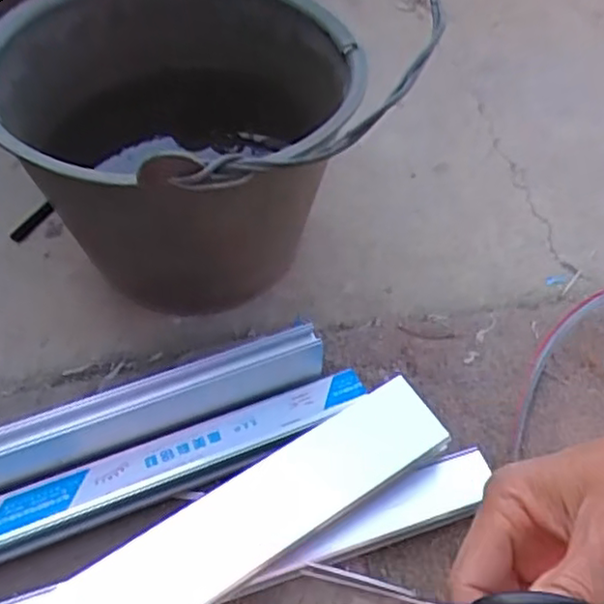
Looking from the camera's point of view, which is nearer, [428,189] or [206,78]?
[206,78]

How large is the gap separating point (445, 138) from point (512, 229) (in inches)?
6.13

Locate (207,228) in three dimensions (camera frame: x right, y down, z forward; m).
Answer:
(-0.076, -0.059, 0.557)

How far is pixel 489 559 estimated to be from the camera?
273mm

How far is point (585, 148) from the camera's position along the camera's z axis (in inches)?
33.53

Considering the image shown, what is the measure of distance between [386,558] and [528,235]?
0.395 metres

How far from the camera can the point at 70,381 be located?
0.619 meters

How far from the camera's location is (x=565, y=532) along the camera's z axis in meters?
0.268

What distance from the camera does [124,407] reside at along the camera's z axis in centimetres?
51.3

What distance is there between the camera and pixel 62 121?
0.666 metres

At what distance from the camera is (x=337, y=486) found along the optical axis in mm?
805

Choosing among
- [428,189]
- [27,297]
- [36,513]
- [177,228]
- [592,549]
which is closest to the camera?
[592,549]

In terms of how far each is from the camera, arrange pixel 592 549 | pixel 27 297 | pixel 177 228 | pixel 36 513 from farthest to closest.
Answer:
1. pixel 27 297
2. pixel 177 228
3. pixel 36 513
4. pixel 592 549

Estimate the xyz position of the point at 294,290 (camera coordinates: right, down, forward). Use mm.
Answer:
(-8, -12, 702)

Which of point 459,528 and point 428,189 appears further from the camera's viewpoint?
point 428,189

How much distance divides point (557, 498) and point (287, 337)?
307 mm

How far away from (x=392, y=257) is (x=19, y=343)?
14.69 inches

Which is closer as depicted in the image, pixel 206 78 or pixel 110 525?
pixel 110 525

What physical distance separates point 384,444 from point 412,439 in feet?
0.114

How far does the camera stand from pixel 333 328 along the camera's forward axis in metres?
0.664

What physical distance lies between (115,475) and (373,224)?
38.8cm

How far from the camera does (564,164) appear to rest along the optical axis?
830mm

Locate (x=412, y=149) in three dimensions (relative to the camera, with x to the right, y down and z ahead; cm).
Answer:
(13.2, -18.2, 82.3)
